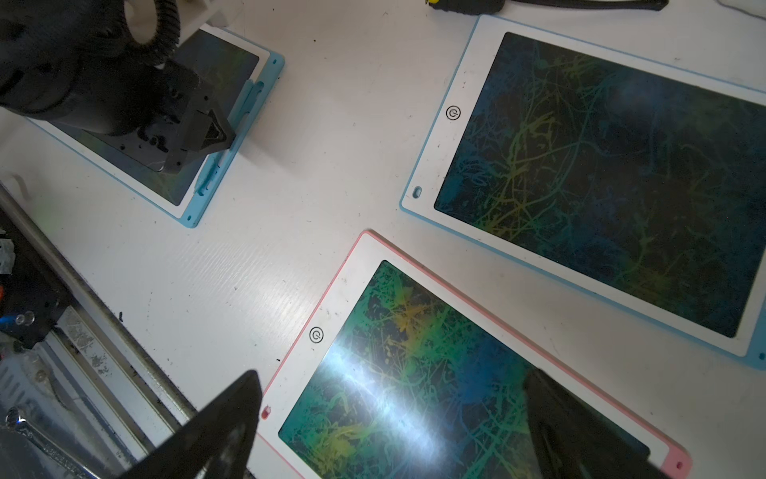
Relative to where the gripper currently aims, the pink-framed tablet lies 0.7 centimetres to the right and 11.5 centimetres down.
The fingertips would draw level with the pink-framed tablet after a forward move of 7.8 centimetres.
